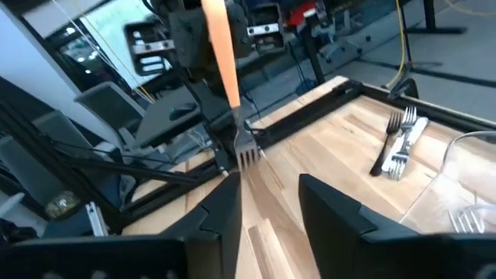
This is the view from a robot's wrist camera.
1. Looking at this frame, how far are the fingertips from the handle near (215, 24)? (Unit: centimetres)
17.4
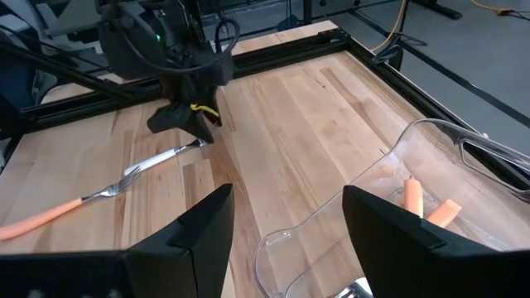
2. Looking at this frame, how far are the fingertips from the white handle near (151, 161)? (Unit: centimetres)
39.4
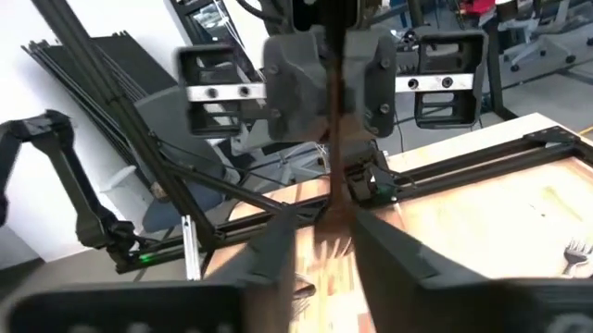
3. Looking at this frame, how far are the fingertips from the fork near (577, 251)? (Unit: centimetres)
43.5
